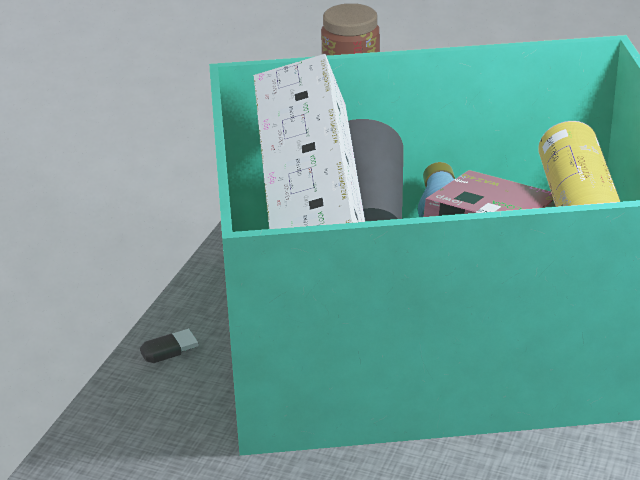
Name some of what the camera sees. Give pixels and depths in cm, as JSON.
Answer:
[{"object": "box", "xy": [306, 147], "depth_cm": 113.8}]

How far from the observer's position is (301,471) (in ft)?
3.71

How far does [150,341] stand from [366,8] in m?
0.53

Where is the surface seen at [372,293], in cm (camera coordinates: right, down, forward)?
(4.1, 4.2, 107.0)

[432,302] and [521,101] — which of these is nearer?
[432,302]

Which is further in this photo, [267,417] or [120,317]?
[120,317]

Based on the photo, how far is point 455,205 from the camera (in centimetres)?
118.2

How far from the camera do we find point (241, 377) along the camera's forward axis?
1103 mm

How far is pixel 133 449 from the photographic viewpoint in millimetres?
1159

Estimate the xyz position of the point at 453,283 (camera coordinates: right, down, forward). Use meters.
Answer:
(0.105, 0.034, 1.073)

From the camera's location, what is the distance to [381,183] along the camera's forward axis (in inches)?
47.18

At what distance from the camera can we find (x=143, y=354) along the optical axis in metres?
1.26

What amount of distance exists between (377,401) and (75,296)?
164.1 centimetres

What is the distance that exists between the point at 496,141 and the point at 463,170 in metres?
0.04

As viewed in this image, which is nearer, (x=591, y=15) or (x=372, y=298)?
(x=372, y=298)

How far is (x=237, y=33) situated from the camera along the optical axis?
3684 mm

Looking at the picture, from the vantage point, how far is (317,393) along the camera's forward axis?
112.0 cm

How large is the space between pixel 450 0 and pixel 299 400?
2.85 meters
